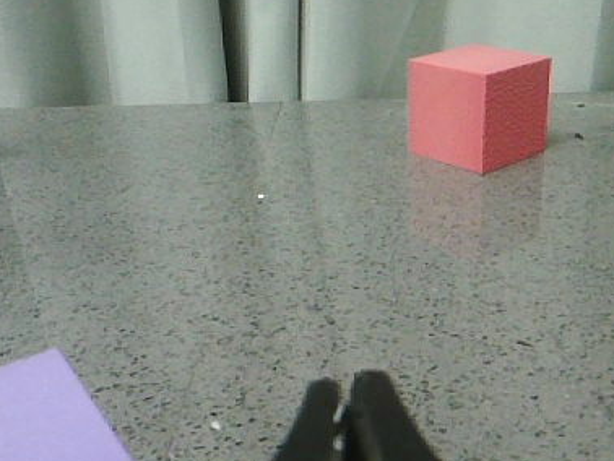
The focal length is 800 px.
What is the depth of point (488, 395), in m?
0.27
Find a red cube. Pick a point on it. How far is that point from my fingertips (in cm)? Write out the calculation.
Where the fingertips would meet: pixel (366, 437), depth ~ 11.7 cm
Red cube: pixel (478, 104), depth ~ 45.2 cm
Ahead = object depth - fingertip depth = 45.2 - 11.7 = 33.5 cm
Right of the fingertips ~ 7.2 cm
Down from the fingertips ~ -9.6 cm
Total distance = sqrt(ahead**2 + right**2 + down**2) = sqrt(33.5**2 + 7.2**2 + (-9.6)**2) = 35.6 cm
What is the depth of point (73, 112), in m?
0.62
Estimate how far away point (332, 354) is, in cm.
29.8
